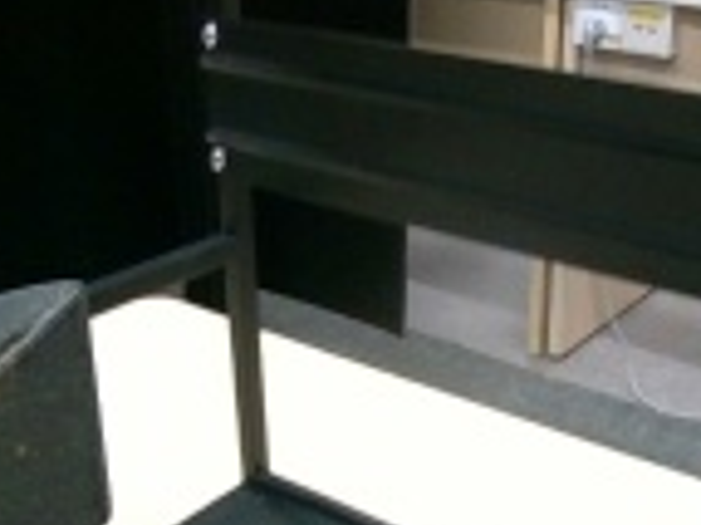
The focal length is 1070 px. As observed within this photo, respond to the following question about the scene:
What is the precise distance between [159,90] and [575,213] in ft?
4.327

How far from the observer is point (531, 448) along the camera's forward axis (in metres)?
0.482

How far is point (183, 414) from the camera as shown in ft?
1.727

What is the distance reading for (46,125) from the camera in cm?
143.6

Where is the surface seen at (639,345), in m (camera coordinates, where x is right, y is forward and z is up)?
(0.521, 1.867, -0.150)

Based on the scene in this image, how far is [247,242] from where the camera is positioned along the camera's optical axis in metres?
0.401

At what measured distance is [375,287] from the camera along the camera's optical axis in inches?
60.83

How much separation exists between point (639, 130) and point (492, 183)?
53mm

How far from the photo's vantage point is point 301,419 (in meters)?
0.515

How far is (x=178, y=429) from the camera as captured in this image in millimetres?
515

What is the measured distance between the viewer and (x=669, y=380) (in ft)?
5.761

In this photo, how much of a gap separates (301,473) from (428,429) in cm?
6.5

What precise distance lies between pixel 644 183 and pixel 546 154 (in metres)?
0.030

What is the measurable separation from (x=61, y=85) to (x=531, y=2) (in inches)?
29.10

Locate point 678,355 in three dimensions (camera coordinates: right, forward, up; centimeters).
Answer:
(58.0, 182.5, -16.5)

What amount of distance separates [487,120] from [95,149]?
125.7cm

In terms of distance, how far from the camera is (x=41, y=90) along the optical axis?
1.417 meters

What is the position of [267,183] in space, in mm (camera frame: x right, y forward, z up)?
(-27, 377, 27)
